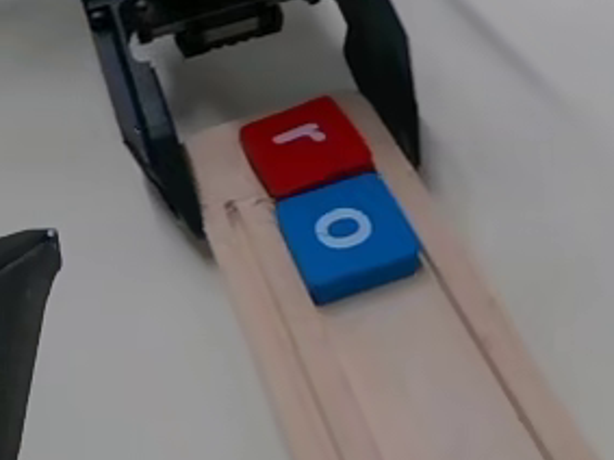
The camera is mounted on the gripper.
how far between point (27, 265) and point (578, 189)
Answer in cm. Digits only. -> 20.2
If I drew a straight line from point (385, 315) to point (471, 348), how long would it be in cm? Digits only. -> 2.3
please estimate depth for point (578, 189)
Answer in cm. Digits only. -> 25.9
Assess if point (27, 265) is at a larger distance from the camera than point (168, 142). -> no
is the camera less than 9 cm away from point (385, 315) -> no
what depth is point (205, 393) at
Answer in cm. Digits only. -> 22.1
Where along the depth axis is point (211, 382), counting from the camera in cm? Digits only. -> 22.3
